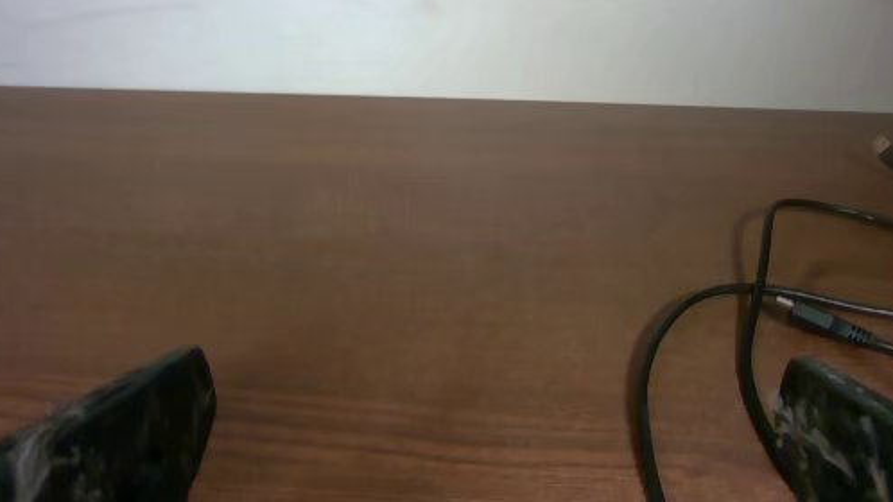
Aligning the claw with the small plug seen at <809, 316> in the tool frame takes 17.9 centimeters to the right and 14.2 centimeters down.
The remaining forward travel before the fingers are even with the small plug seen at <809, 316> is 20.2 centimeters.
